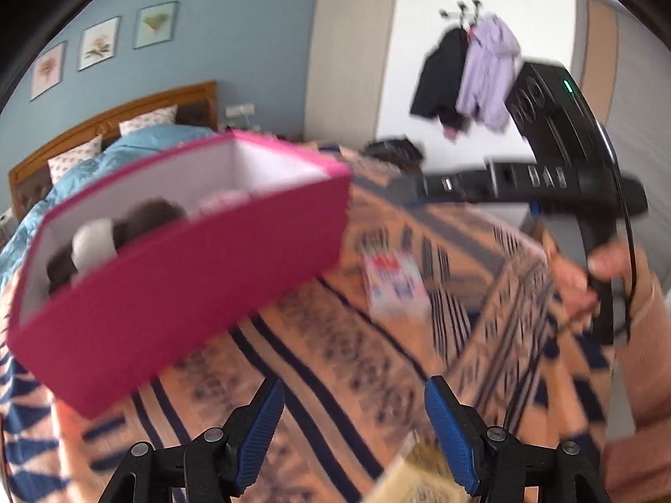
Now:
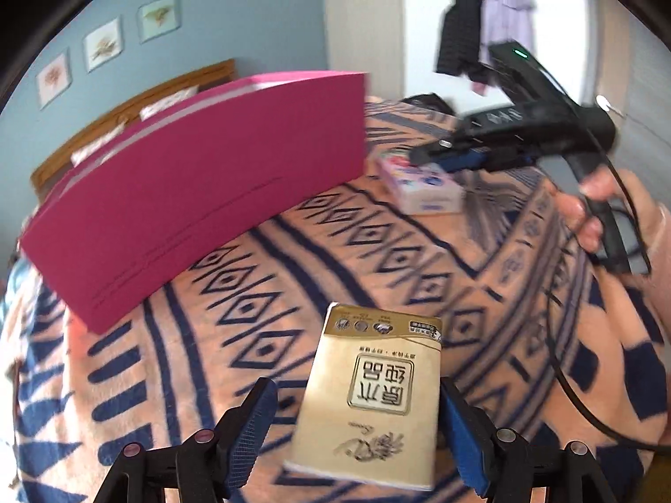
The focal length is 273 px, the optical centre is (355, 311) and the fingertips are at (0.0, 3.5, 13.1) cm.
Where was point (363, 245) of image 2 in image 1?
[336, 355]
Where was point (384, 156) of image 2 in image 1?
[360, 250]
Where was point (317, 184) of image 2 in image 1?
[294, 280]
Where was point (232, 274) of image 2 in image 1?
[218, 377]
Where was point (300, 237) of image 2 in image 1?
[279, 345]
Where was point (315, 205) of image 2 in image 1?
[293, 306]
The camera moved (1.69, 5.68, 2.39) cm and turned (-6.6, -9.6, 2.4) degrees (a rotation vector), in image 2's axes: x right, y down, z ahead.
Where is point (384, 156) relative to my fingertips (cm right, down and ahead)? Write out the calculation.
Match in image 1: (360, 250)
Lens distortion: too large to triangulate
Estimated depth ≈ 21.8 cm
Right of the camera ≈ 2.6 cm
Down from the camera ≈ -14.0 cm
Offset = (right, down, depth) − fingertips = (2.6, -14.0, 21.8) − (0.0, 3.5, 13.1) = (2.6, -17.5, 8.7) cm
Between the fingers? no
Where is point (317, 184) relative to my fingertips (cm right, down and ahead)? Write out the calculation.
Match in image 1: (294, 280)
Lens distortion: too large to triangulate
Estimated depth ≈ 21.9 cm
Right of the camera ≈ -3.3 cm
Down from the camera ≈ -11.2 cm
Offset = (right, down, depth) − fingertips = (-3.3, -11.2, 21.9) − (0.0, 3.5, 13.1) = (-3.3, -14.7, 8.8) cm
Between the fingers? no
